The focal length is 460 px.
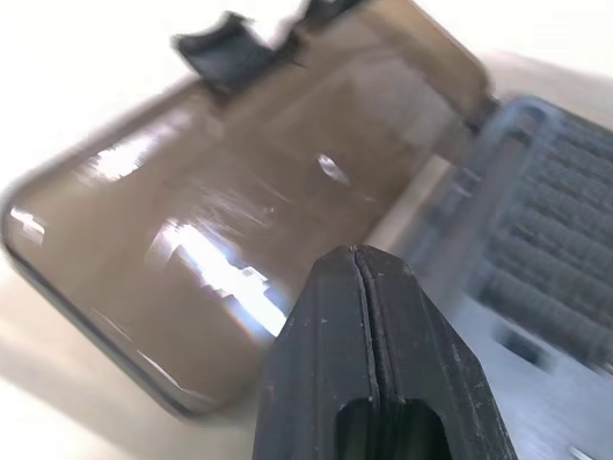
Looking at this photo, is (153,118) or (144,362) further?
(153,118)

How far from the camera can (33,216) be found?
0.124 m

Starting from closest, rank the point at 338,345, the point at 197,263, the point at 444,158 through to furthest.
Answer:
the point at 338,345 → the point at 197,263 → the point at 444,158

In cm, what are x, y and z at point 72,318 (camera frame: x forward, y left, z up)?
(12.3, 6.3, -2.4)

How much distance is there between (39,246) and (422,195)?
0.136 meters

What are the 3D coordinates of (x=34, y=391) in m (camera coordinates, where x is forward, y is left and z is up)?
(0.123, 0.074, -0.044)

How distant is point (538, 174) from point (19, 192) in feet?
0.586

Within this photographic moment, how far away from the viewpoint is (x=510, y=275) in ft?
0.469

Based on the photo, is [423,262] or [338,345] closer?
[338,345]

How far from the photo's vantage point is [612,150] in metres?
0.191

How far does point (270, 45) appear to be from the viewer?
0.171 m

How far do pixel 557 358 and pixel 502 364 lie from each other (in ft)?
0.054

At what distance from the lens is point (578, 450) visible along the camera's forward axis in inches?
4.24

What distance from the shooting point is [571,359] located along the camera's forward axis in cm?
12.5

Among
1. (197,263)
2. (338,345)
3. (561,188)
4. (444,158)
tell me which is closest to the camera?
(338,345)

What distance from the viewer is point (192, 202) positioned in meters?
0.140

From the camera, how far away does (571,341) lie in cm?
12.9

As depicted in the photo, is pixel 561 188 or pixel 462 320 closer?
pixel 462 320

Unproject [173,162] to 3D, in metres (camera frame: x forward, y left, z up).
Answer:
(0.151, 0.044, 0.022)

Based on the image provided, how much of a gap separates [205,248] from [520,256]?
10.1 cm

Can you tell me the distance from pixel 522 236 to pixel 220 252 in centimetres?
10.1

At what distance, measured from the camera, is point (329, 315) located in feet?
0.229

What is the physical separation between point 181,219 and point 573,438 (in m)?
0.119
